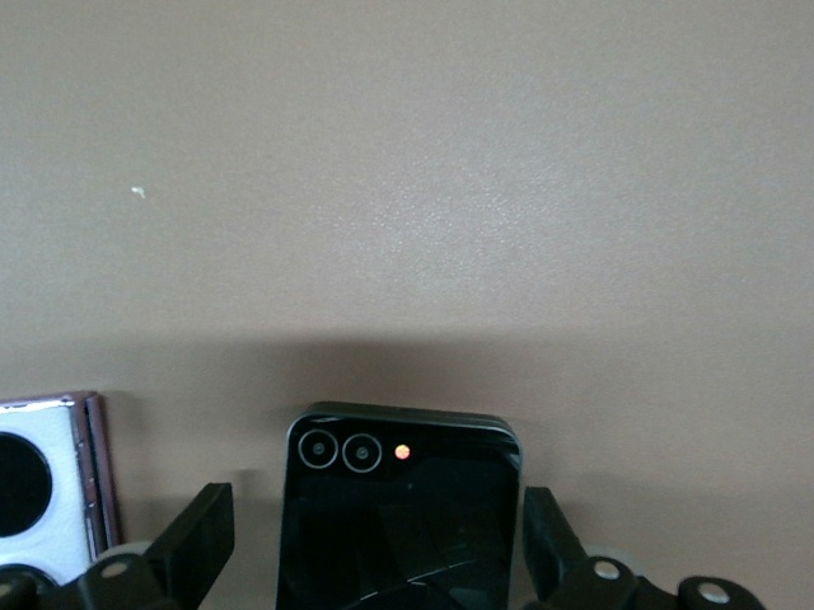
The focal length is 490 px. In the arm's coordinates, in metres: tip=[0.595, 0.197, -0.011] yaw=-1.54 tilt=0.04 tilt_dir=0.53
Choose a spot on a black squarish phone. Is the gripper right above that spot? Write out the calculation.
Black squarish phone: pixel (401, 510)
Spot straight below the gripper: (380, 496)
Offset right in the image ≈ 0.008 m
Offset up in the image ≈ 0.002 m
Image right, in the arm's axes = (cos(yaw), sin(yaw)) = (cos(-1.54), sin(-1.54)) = (0.031, -1.000)
Image up, in the arm's axes = (-sin(yaw), cos(yaw)) = (1.000, 0.031)
Move = offset right * image right + offset up * image up = 0.008 * (0.031, -1.000) + 0.002 * (1.000, 0.031) = (0.002, -0.008) m
New position = tip + move = (0.595, 0.197) + (0.002, -0.008) = (0.597, 0.189) m
Length of the move = sqrt(0.002^2 + (-0.008)^2) = 0.008 m
Lined up (within 0.02 m)? 0.008 < 0.02, so yes
